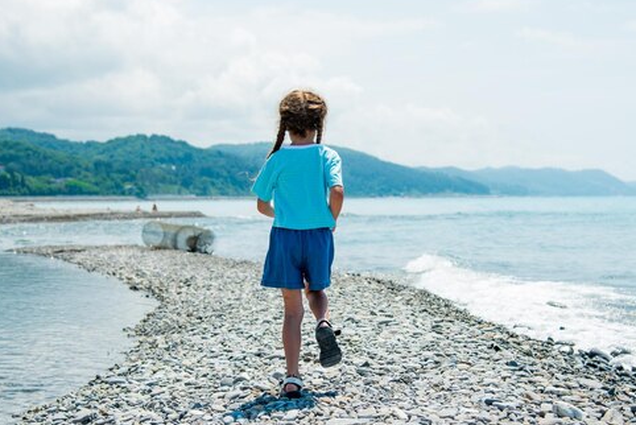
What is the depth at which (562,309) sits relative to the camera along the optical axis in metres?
16.1

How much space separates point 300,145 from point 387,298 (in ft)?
30.9

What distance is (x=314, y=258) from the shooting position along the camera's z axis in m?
6.80

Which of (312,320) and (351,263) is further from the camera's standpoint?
(351,263)

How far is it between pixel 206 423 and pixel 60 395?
9.16 feet

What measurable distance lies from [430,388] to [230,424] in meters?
2.18

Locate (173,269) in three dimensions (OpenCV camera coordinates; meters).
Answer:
(-4.87, 1.94, 23.66)

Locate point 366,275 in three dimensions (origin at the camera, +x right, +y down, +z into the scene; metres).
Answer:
(1.59, 2.06, 23.06)

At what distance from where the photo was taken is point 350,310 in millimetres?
13160

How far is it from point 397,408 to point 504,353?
3275mm

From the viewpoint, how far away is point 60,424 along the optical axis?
6.94 meters

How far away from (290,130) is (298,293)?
63.7 inches

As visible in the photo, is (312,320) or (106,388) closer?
(106,388)

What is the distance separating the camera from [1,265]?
25.3 meters

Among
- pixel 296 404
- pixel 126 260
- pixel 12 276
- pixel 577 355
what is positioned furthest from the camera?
pixel 126 260

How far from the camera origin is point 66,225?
63.3 m

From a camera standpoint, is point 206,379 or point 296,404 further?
point 206,379

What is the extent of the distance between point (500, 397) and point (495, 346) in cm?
299

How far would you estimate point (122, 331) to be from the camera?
1253 centimetres

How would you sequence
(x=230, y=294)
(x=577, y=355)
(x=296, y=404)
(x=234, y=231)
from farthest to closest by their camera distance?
(x=234, y=231)
(x=230, y=294)
(x=577, y=355)
(x=296, y=404)

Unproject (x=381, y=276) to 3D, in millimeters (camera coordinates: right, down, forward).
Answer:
(2148, 2148, 23510)

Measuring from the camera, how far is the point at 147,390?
7981 millimetres

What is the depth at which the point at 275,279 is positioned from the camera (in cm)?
687
